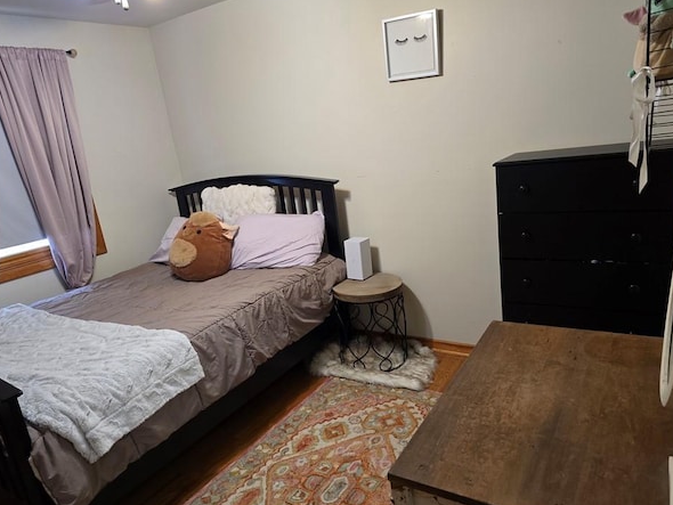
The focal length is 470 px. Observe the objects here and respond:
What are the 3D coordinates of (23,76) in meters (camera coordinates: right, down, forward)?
(-1.82, -1.02, 2.77)

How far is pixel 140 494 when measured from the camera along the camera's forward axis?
1970 mm

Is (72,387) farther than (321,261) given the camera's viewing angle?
No

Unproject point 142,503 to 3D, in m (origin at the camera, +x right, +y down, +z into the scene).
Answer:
(-0.80, 1.03, 1.92)

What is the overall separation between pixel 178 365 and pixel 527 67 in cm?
206

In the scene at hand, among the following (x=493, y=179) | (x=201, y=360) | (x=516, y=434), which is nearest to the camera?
(x=516, y=434)

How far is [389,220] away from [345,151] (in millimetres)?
503

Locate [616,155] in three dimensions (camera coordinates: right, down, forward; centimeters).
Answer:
(103, -36, 174)

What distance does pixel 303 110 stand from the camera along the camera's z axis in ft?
9.71

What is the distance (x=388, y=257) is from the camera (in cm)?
294

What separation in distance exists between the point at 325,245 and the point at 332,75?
3.36 ft

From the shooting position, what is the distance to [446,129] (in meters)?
2.52

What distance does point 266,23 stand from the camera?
2.91 m

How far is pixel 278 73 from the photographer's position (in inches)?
117

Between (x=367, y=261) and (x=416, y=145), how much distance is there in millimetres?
719

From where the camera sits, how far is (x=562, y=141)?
88.1 inches

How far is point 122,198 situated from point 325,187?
1.52 m

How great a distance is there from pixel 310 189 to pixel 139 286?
1177mm

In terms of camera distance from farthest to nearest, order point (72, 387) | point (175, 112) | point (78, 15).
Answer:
point (175, 112) > point (78, 15) > point (72, 387)

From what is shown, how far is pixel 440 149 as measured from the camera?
8.43 feet

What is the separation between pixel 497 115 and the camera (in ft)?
7.78

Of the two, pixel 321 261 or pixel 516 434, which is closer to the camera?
pixel 516 434
